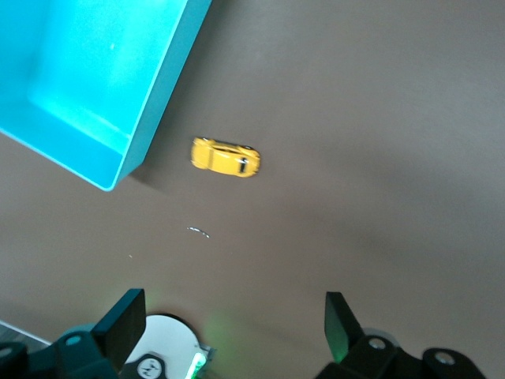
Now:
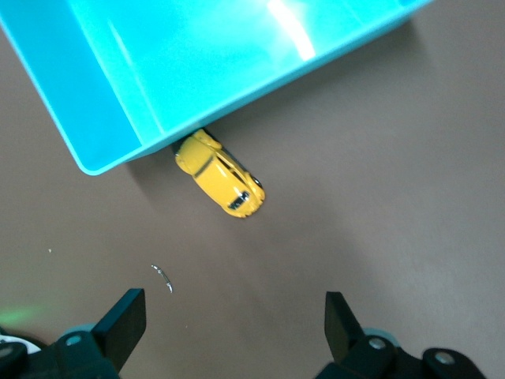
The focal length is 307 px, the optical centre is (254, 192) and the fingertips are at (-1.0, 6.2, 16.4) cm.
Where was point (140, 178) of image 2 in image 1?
[148, 182]
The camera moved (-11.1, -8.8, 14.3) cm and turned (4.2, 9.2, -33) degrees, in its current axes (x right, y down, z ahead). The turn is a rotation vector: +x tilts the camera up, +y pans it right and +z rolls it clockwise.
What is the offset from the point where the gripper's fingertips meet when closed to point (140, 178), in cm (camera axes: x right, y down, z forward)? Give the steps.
In image 1: (148, 182)
Lens distortion: small
With the camera's turn undone = (148, 182) rotated by (-4.2, -9.2, 33) degrees = (111, 129)
Shift in y = 129 - 178 = -49 px
Pixels from centre = 129 - 192 = -63 px
Depth = (focal length × move down - pixels from centre × move ahead) / shift = (307 × (-8.8) - (-63) × 14.3) / (-49) = (-2701.6 - (-900.9)) / (-49) = -1800.7 / (-49) = 36.7 cm
Right of the camera ≈ -13.8 cm
Down from the camera ≈ -1.7 cm
Offset = (right, down, depth) - fingertips = (-13.8, -1.7, 36.7) - (-1.0, 6.2, 16.4) = (-12.8, -7.9, 20.3) cm
Between the fingers? no
